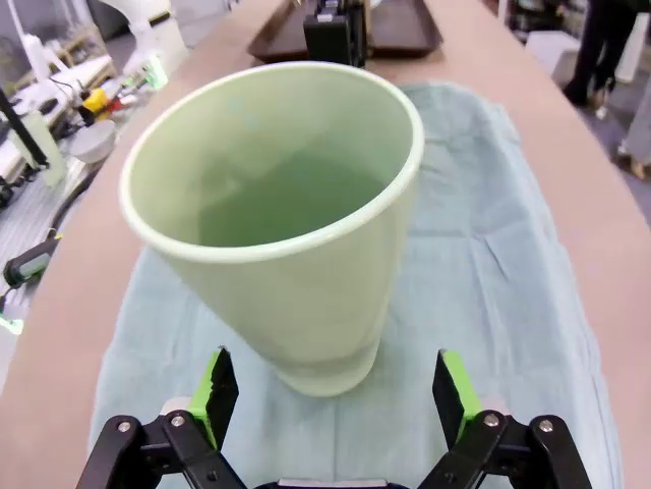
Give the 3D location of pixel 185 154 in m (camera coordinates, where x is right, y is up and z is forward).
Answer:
(-0.051, 0.035, 0.121)

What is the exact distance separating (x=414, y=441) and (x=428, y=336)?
0.215ft

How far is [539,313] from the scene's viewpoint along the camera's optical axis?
0.204 metres

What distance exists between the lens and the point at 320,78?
0.392ft

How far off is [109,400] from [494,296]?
0.856ft

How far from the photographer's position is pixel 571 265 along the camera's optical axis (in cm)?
24.6

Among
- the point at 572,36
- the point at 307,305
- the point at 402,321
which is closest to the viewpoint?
the point at 307,305

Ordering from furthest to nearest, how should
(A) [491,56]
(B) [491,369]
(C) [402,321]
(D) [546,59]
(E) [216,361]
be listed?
(D) [546,59] → (A) [491,56] → (C) [402,321] → (B) [491,369] → (E) [216,361]

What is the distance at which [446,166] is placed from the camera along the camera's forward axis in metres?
0.306

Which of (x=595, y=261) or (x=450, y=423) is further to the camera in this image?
(x=595, y=261)

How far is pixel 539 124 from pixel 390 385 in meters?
0.337

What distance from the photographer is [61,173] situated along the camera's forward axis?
644 mm

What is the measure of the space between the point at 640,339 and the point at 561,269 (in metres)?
0.088

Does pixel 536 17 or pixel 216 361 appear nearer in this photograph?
pixel 216 361

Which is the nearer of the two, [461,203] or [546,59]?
[461,203]

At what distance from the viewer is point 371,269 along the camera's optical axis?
9.6 centimetres

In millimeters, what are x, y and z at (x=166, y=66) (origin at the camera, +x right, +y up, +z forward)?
(-401, 457, 768)

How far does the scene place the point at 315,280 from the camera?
0.276 ft

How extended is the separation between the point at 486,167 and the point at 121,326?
313 mm

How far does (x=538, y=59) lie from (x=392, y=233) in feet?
8.730

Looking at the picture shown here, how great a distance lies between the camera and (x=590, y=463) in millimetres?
160

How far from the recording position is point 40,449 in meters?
0.195

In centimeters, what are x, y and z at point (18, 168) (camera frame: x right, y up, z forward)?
(-78.4, 21.2, 67.7)
